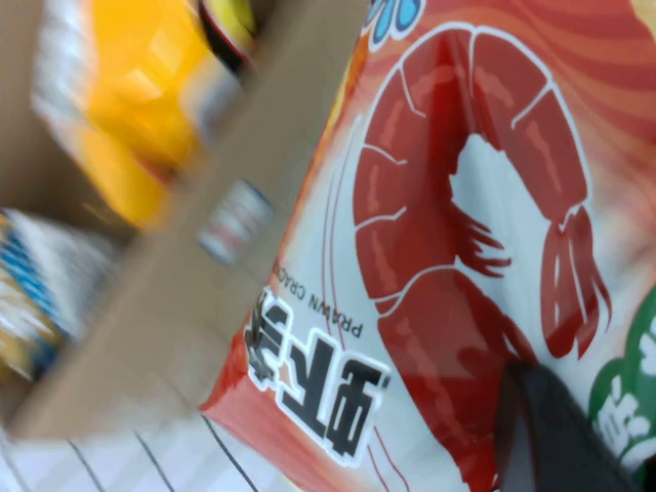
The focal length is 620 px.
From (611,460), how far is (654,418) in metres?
0.016

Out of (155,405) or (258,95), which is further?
(155,405)

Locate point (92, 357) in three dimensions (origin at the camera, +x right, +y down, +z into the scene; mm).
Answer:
(-107, 48, 289)

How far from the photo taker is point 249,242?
328 millimetres

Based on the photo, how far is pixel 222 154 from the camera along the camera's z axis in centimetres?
26.7

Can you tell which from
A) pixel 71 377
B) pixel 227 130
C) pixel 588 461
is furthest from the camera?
pixel 71 377

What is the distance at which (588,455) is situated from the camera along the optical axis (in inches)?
3.15

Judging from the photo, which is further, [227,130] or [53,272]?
[53,272]

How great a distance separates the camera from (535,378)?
0.333 feet

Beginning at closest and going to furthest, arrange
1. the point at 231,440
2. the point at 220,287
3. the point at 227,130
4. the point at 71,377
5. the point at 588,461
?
the point at 588,461 < the point at 227,130 < the point at 71,377 < the point at 220,287 < the point at 231,440

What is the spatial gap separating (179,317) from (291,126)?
0.376ft

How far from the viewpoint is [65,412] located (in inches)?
11.83

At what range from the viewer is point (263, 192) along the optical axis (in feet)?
1.012

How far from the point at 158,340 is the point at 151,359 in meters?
0.013

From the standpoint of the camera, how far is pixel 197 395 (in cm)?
40.1

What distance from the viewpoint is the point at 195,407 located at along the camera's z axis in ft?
1.350

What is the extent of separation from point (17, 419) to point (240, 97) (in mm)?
186

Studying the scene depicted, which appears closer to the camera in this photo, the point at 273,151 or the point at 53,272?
the point at 273,151

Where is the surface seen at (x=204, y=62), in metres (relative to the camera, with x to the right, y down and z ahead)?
(-0.062, -0.099, 0.322)

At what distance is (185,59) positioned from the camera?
324 mm

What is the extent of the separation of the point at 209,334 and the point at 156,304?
0.067 meters

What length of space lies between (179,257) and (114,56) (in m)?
0.111

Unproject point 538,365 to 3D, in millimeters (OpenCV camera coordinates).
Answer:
(37, 19, 108)
